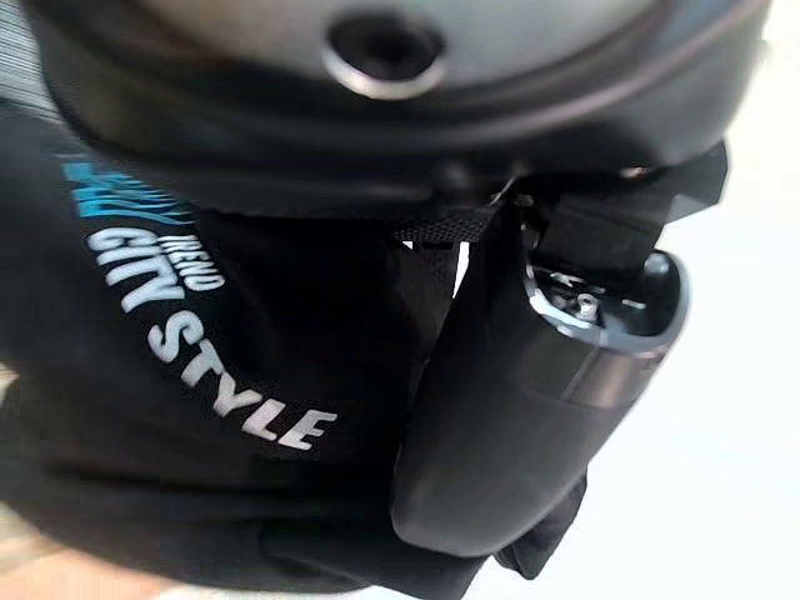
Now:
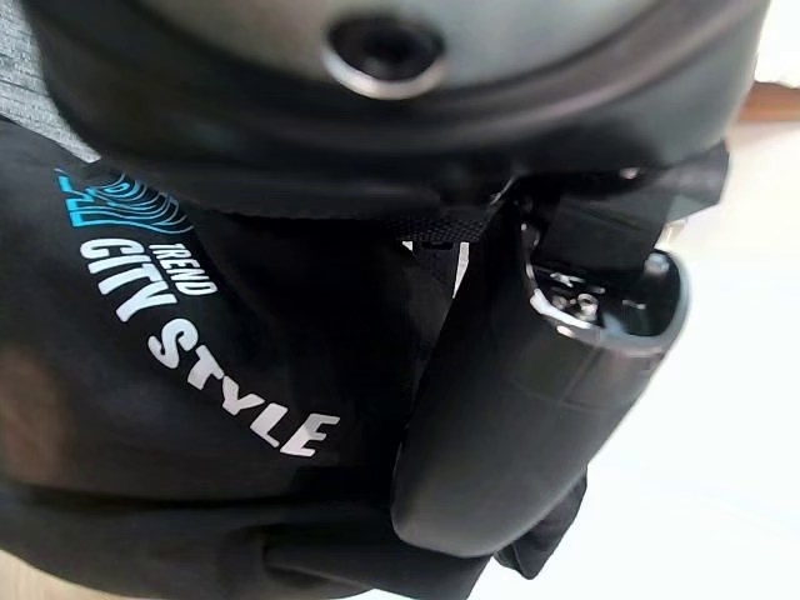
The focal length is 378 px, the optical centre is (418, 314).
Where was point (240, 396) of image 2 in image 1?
moved
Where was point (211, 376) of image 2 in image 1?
moved
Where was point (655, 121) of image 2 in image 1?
on the gripper
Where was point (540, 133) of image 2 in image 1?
on the gripper
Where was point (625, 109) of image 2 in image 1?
on the gripper
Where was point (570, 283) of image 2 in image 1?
on the gripper
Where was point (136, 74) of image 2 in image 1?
on the gripper
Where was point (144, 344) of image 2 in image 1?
moved
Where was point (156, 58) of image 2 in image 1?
on the gripper
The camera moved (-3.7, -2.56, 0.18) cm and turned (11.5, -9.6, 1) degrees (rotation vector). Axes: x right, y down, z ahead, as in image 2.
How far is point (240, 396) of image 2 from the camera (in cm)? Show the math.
In image 1: it moved, so can't triangulate
Depth: about 11.1 cm
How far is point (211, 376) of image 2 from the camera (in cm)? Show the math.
In image 1: it moved, so can't triangulate
Depth: about 11.3 cm
